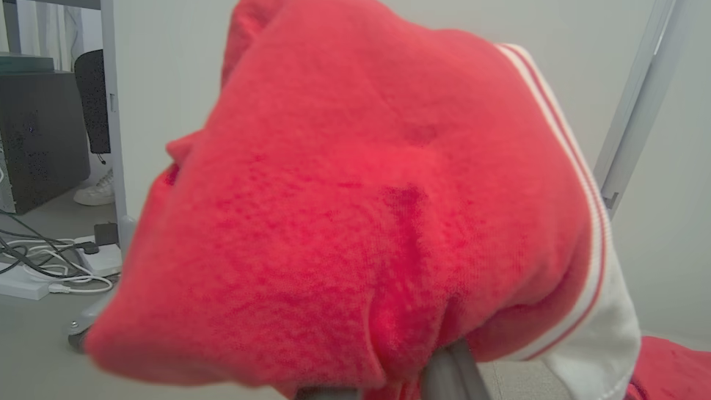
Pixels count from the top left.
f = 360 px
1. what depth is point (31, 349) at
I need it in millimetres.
Approximately 720 mm.
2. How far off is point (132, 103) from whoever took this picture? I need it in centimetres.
Approximately 72.7 cm.
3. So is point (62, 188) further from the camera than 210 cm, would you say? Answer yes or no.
No.
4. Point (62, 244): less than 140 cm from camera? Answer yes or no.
Yes.
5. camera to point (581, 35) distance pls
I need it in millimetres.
Approximately 577 mm.
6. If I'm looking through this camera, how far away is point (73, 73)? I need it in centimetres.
Approximately 139.8 cm.
